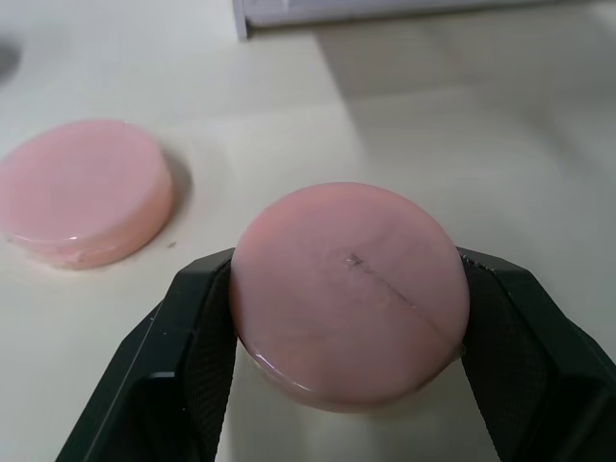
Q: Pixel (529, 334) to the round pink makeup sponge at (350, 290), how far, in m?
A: 0.033 m
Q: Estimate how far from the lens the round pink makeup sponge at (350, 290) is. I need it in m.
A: 0.079 m
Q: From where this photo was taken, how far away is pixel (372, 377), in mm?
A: 71 mm
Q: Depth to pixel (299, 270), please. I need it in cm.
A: 8.2 cm
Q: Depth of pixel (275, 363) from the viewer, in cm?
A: 7.2 cm
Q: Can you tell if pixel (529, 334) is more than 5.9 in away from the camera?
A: No
